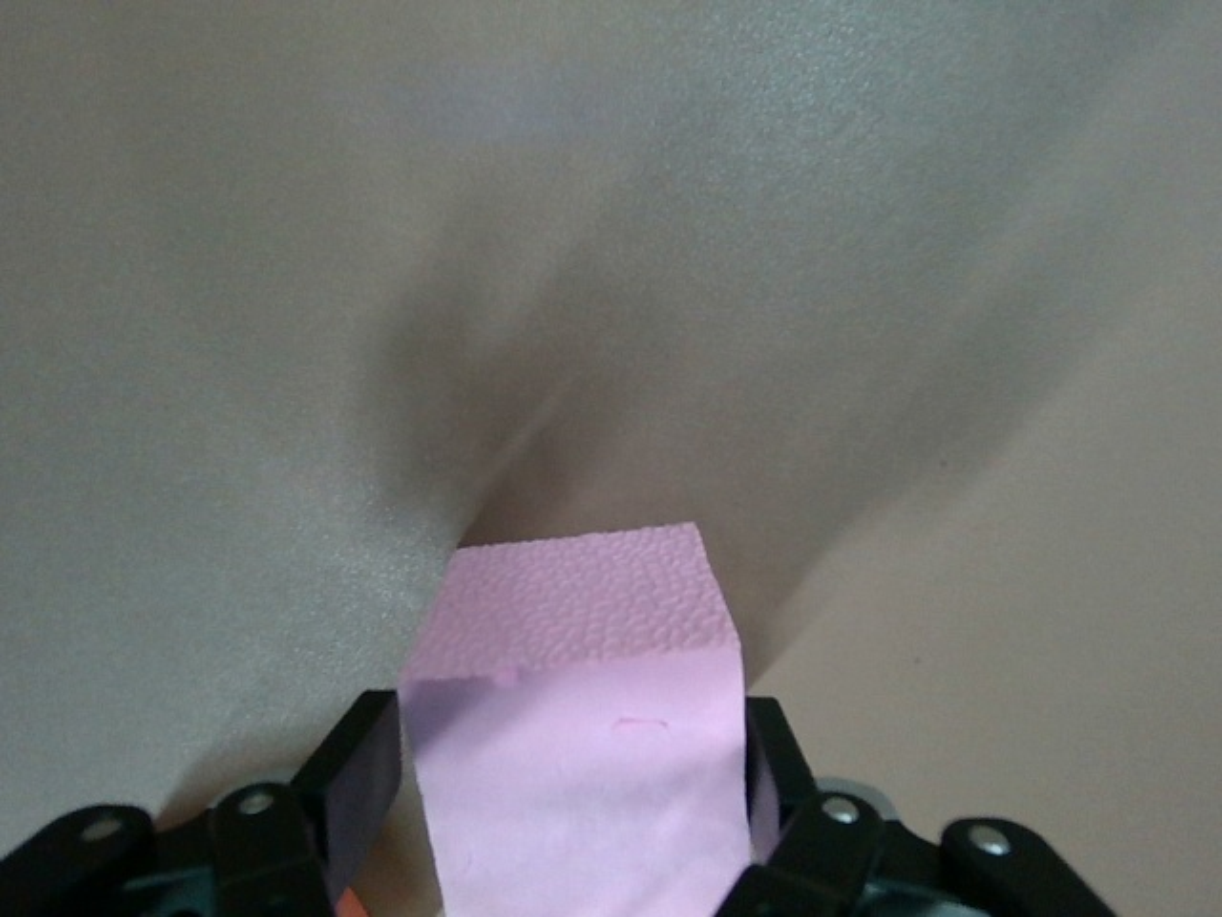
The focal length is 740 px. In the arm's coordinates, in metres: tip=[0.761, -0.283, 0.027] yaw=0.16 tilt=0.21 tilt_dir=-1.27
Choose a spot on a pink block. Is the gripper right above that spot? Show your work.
Pink block: pixel (573, 744)
Where the gripper would land: (570, 746)
Gap right in the picture ~ 0.002 m
Gap up in the picture ~ 0.021 m
Picture right, in the arm's axes = (cos(yaw), sin(yaw)) = (cos(0.16), sin(0.16)) = (0.987, 0.159)
Picture up, in the arm's axes = (-sin(yaw), cos(yaw)) = (-0.159, 0.987)
Move = gap right * picture right + gap up * picture up = 0.002 * (0.987, 0.159) + 0.021 * (-0.159, 0.987) = (-0.001, 0.021) m
Target = tip + move = (0.761, -0.283) + (-0.001, 0.021) = (0.760, -0.262) m
Length of the move = sqrt((-0.001)**2 + 0.021**2) = 0.021 m
Lined up (within 0.02 m)? 0.021 >= 0.02, so no
